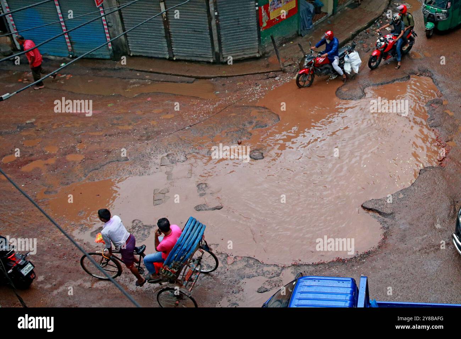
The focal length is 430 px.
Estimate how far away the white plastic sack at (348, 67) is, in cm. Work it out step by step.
Edges: (346, 61), (348, 74)
Physical size ≈ 36.1 cm
Size in pixels = √((348 - 346)² + (74 - 61)²) = 13 px
Distance from the camera = focal length × physical size / size in pixels = 430 × 36.1 / 13 = 1194.1 cm
